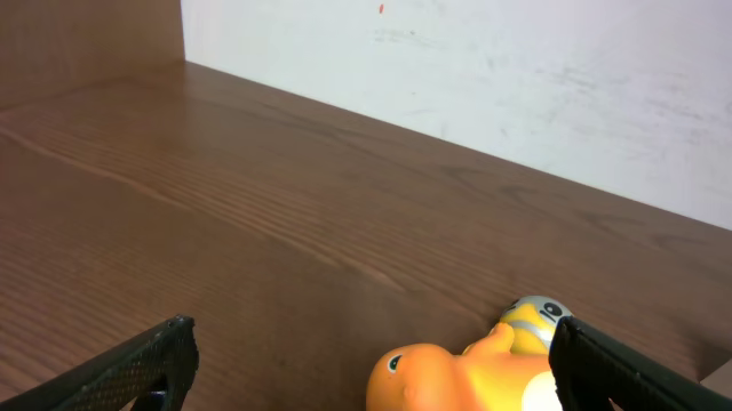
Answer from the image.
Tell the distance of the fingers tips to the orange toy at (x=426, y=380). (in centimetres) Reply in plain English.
I'd put it at 12.1 cm.
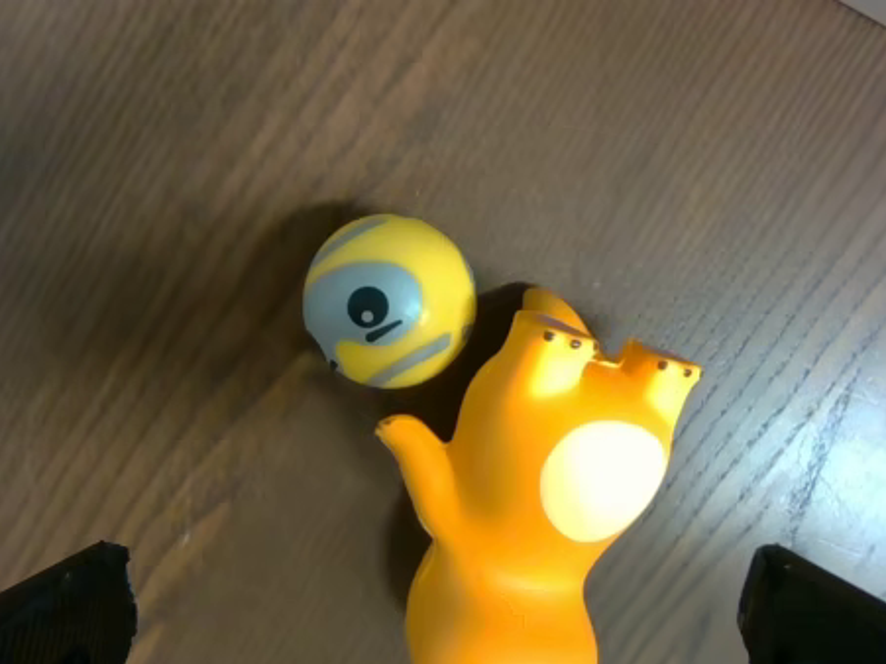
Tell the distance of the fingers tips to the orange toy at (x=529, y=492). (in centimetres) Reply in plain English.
I'd put it at 9.2 cm.
